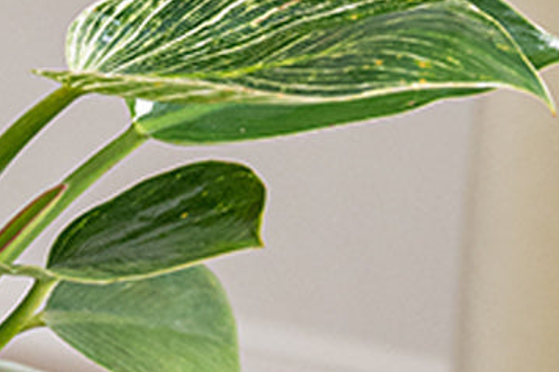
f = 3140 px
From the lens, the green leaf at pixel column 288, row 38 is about 0.647 metres away.
